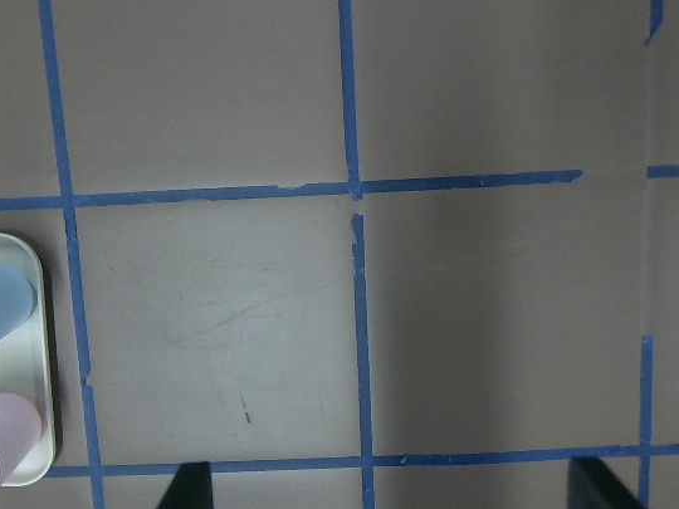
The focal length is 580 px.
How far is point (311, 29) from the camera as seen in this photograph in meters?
0.460

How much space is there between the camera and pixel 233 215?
0.482 m

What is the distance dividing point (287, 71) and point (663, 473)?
0.468 meters

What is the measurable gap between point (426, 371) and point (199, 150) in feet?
0.869

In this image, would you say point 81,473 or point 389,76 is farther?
point 81,473

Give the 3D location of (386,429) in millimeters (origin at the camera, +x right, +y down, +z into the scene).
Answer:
(41, 152, 503)

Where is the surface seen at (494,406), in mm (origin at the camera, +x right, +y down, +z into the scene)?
(133, 131, 497)

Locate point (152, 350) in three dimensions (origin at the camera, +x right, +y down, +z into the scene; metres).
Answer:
(-0.160, 0.082, 0.500)

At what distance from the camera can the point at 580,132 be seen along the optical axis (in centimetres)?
46.5

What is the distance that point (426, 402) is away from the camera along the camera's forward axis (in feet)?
1.635

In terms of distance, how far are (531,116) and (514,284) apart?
13.7 cm

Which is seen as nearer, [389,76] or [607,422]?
[389,76]

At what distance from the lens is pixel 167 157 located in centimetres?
47.7

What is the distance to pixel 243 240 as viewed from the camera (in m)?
0.485

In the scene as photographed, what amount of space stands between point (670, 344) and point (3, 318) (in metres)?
0.537

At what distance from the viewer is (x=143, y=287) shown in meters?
0.492

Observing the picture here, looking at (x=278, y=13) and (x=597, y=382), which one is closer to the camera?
(x=278, y=13)

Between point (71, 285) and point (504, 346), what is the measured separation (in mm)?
370

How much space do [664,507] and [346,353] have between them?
311mm

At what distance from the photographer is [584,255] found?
47.8cm

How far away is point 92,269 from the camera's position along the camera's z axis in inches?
19.36
